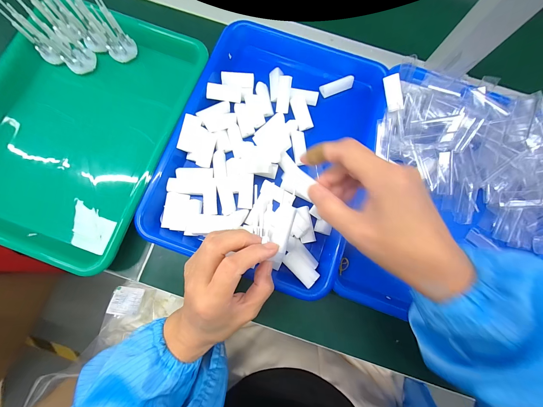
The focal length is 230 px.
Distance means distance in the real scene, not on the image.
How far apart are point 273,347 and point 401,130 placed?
358mm

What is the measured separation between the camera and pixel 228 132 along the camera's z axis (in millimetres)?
317

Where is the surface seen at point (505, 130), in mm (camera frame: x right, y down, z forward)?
(273, -85, 267)

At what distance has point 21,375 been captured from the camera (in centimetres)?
84.1

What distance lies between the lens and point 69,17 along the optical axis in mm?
302

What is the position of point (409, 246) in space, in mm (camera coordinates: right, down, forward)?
(98, 31, 162)

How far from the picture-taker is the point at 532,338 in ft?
0.456

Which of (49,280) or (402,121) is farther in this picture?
(49,280)

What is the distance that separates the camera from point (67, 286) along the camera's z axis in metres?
1.079

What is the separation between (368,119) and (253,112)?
0.157 meters

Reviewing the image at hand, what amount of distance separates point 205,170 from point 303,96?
169 millimetres

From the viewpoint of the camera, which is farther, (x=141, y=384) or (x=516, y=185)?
(x=516, y=185)

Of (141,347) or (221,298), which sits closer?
(221,298)

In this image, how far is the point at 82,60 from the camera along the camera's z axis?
31.6 cm

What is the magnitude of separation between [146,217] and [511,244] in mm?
456

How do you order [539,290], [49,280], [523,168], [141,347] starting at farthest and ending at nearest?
[49,280]
[523,168]
[141,347]
[539,290]

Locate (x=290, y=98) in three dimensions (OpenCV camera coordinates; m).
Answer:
(0.026, -0.146, 0.318)

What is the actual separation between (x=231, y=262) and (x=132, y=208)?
0.558 feet

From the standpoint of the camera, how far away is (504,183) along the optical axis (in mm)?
281

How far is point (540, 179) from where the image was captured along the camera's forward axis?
0.867 feet

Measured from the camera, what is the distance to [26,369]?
850 mm

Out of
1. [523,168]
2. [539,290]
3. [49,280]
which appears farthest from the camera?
[49,280]

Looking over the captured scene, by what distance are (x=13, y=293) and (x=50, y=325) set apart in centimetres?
26.9
